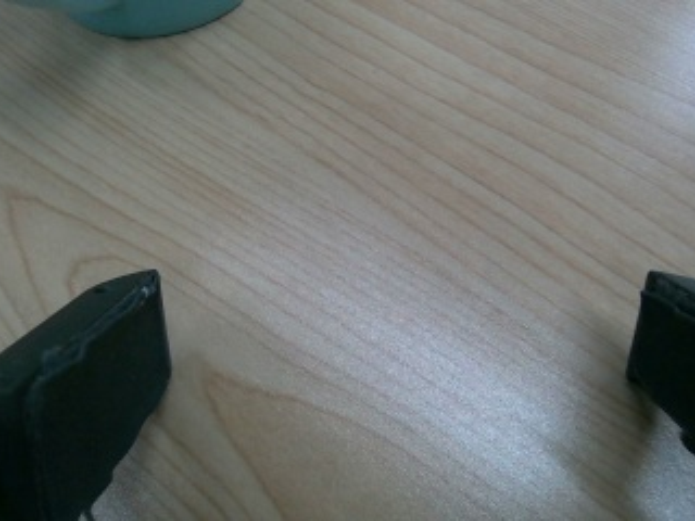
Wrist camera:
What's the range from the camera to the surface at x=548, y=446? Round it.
Approximately 9 centimeters.

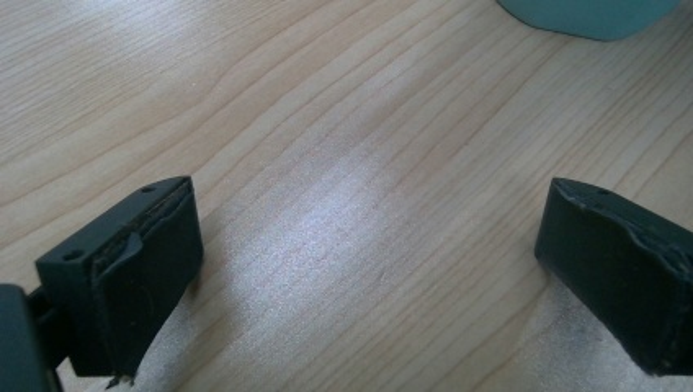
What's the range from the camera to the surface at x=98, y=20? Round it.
Approximately 13 centimeters.

